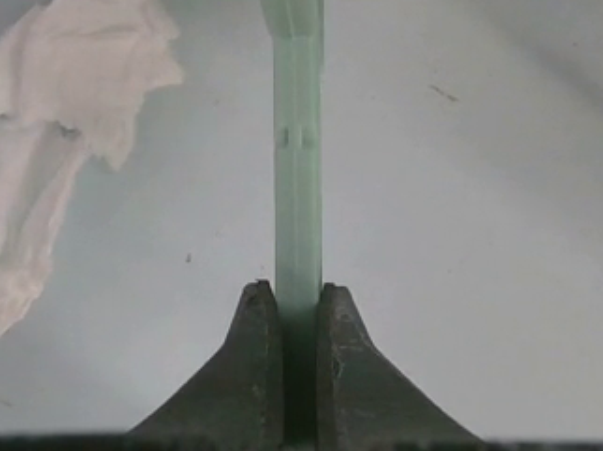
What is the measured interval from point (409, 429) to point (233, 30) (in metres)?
0.19

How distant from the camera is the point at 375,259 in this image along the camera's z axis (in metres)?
0.28

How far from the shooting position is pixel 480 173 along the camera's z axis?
0.857 feet

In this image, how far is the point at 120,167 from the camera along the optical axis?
0.27 meters

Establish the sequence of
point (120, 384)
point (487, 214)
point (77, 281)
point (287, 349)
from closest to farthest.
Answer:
1. point (287, 349)
2. point (487, 214)
3. point (77, 281)
4. point (120, 384)

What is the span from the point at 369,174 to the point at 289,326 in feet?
0.50

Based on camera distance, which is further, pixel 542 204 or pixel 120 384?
pixel 120 384

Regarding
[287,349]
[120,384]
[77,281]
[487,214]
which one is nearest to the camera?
[287,349]

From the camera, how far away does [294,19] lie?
12.1 centimetres

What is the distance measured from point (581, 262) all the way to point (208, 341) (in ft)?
0.49

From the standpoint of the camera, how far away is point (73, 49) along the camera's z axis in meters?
0.24

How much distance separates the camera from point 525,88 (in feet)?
0.81

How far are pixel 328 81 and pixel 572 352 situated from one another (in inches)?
5.76

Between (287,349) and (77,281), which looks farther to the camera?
(77,281)

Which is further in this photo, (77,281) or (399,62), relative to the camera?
(77,281)

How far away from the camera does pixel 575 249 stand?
27.1 cm

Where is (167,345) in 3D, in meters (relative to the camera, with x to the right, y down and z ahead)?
(-0.056, 0.050, 0.307)

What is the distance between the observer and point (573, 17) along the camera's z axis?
0.770ft

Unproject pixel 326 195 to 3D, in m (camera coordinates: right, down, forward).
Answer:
(0.009, -0.011, 0.270)

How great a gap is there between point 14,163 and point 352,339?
192 mm

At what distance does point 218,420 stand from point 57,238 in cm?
22.4

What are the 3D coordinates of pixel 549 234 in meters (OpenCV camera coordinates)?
(0.092, 0.003, 0.269)

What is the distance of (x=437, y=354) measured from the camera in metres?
0.30
